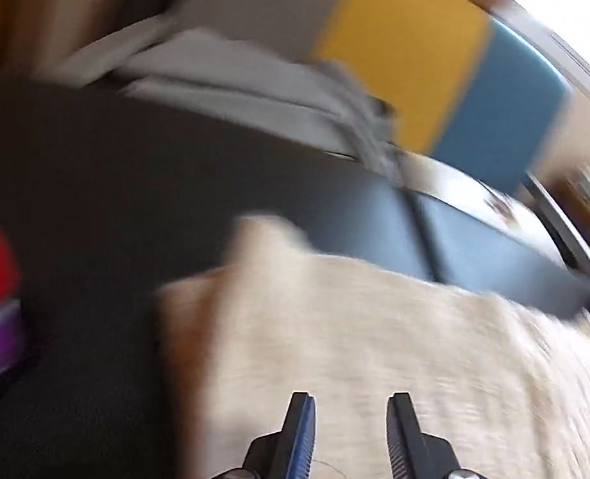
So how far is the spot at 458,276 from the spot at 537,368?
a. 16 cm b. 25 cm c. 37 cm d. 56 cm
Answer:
a
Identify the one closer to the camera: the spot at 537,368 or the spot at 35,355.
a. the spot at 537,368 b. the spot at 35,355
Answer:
b
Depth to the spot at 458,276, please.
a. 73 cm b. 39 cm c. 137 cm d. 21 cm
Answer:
b
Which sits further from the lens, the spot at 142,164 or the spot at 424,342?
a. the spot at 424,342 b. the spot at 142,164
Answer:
b
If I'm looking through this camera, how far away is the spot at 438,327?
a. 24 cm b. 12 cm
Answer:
a
